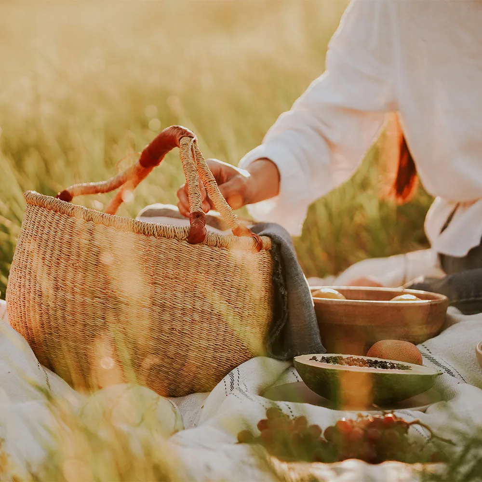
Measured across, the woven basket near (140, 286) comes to 37 cm.
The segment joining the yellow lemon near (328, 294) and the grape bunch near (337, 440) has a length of 47 cm.
